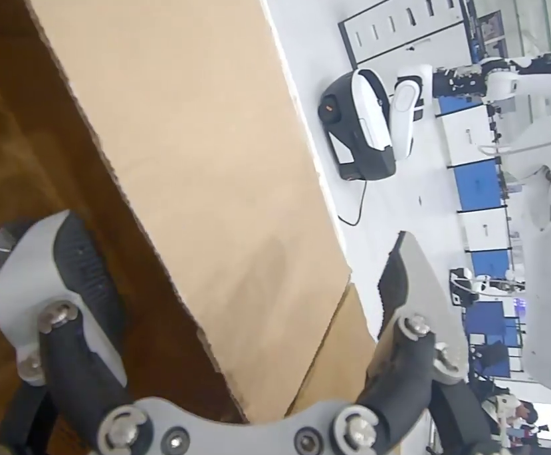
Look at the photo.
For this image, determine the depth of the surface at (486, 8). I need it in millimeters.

5042 millimeters or so.

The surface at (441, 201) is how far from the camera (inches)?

About 195.5 inches from the camera.

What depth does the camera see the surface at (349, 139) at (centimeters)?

199.7 centimeters or so.

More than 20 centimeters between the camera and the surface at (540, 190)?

yes

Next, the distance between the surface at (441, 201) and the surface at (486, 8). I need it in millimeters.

They're about 3232 millimeters apart.

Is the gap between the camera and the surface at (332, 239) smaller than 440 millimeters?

yes

